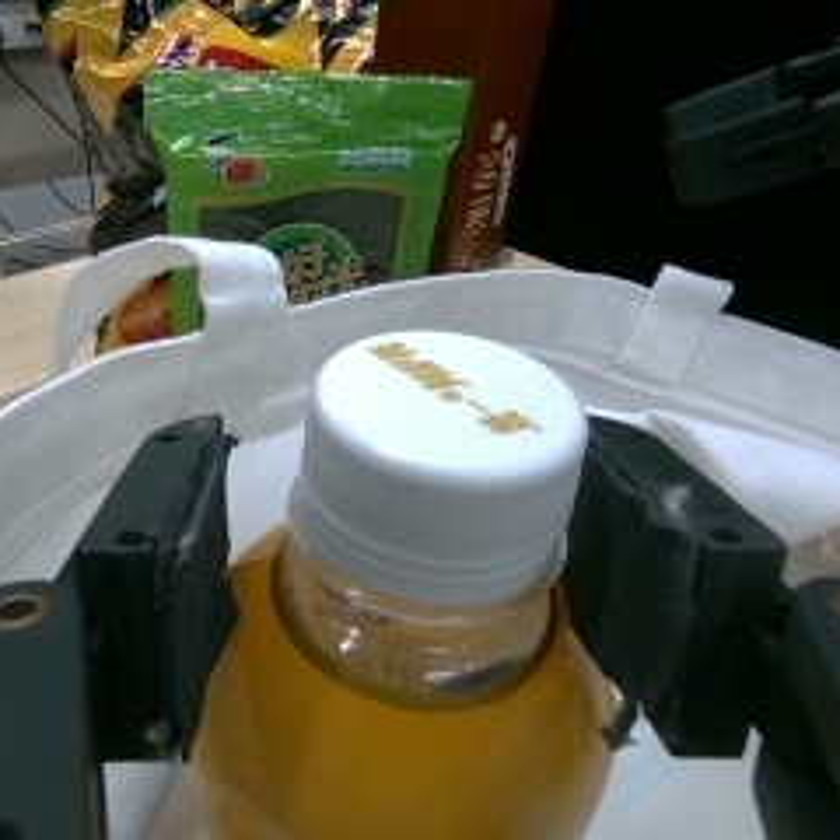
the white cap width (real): 2.5 cm
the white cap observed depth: 6.7 cm
